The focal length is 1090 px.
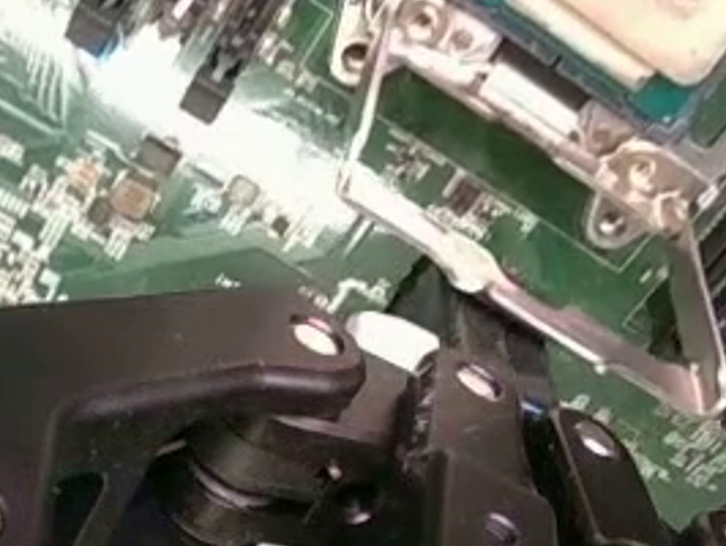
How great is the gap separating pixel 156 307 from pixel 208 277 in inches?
4.21

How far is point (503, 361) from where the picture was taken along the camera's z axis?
14.0 centimetres

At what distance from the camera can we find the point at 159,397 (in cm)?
9.3

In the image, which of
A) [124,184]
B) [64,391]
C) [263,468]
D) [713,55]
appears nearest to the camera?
[64,391]

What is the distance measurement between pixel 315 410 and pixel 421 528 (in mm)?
24

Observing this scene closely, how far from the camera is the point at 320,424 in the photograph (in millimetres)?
109

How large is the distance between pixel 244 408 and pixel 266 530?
0.048 ft

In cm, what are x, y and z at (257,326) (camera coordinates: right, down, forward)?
(-1.1, 0.6, 11.0)

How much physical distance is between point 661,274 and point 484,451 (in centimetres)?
10.9

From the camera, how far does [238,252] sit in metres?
0.208

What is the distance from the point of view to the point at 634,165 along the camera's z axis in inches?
7.55

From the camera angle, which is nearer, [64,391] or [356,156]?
[64,391]

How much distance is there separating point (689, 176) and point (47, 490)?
14.7cm

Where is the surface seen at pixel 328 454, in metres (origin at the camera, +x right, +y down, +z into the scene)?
(-0.003, 0.019, 0.110)

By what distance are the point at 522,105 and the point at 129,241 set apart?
78 millimetres

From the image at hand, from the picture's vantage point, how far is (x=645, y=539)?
4.22 inches

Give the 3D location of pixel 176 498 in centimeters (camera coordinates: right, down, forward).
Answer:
(-1.9, 2.2, 10.6)

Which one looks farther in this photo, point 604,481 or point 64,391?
point 604,481

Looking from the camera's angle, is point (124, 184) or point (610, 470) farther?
point (124, 184)

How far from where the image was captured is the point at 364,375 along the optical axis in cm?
11.5

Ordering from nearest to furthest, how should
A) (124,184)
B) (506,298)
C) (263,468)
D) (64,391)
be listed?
1. (64,391)
2. (263,468)
3. (506,298)
4. (124,184)

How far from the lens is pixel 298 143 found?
7.81 inches

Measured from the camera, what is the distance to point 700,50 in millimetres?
179
